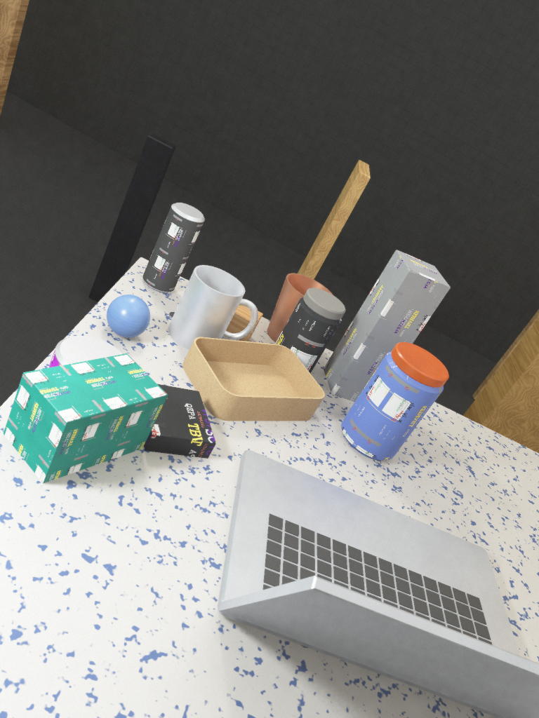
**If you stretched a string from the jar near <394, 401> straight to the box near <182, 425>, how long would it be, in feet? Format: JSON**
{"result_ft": 0.9}

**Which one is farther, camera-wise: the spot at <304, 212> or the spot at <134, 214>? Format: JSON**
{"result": "spot at <304, 212>"}

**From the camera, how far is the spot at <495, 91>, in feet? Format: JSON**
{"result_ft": 11.6}

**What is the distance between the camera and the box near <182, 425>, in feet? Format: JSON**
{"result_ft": 2.3}

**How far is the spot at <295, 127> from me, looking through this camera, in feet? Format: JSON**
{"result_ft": 12.6}

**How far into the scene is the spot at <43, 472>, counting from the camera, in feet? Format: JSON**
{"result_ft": 1.9}

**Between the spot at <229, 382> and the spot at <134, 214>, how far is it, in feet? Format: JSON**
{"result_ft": 5.5}

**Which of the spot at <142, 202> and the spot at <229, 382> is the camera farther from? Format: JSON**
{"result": "spot at <142, 202>"}

